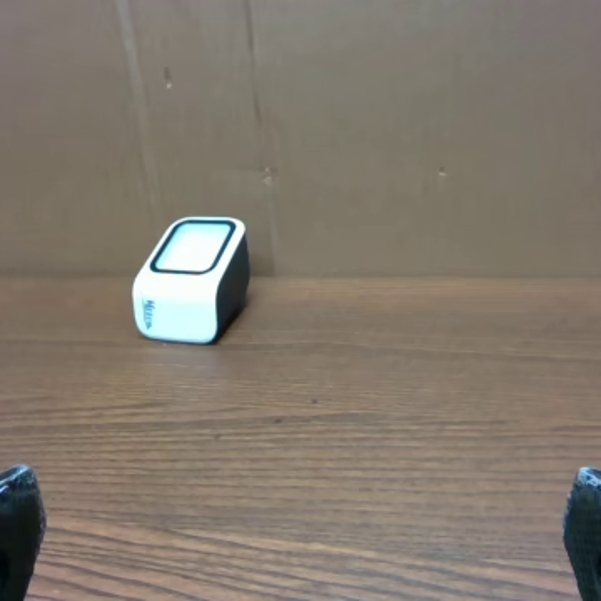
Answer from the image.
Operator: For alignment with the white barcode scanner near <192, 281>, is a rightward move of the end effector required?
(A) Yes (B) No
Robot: (B) No
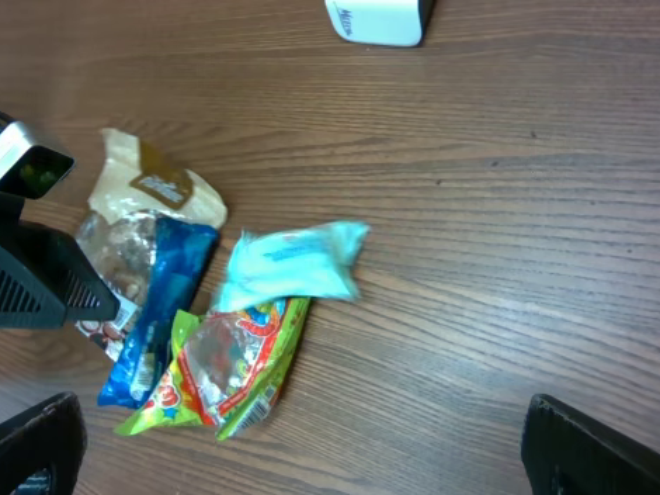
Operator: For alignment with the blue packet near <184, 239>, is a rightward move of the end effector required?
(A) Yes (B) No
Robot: (B) No
